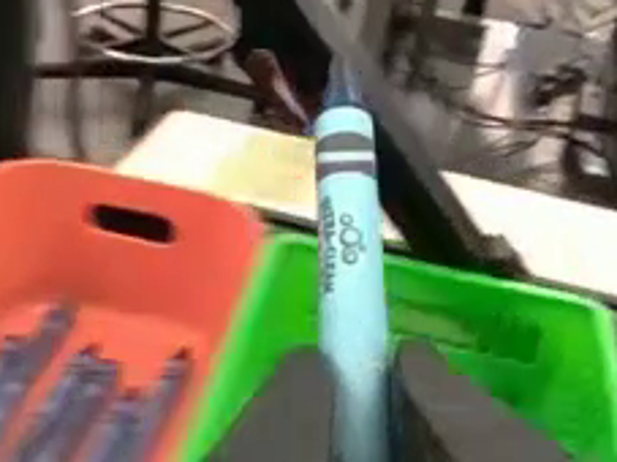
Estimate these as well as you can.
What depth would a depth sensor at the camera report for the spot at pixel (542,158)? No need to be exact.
84 inches.
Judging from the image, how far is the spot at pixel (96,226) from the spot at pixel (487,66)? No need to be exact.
90 inches.
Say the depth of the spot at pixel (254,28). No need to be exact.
11 inches.
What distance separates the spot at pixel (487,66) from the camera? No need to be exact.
98 inches.
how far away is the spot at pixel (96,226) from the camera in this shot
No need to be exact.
13 inches.
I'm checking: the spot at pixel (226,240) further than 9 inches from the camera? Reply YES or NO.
YES.
